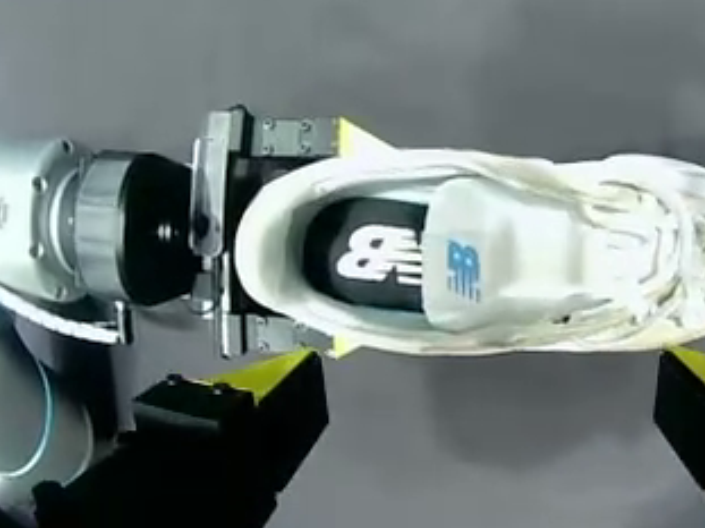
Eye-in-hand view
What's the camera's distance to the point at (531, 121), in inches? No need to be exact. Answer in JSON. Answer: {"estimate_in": 10}
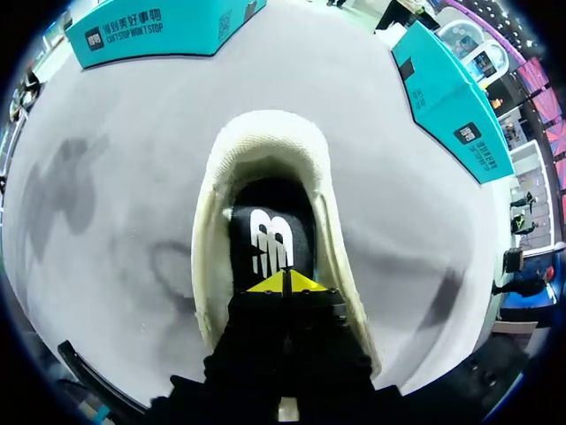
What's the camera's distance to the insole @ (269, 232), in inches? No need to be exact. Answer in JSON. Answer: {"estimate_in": 5}
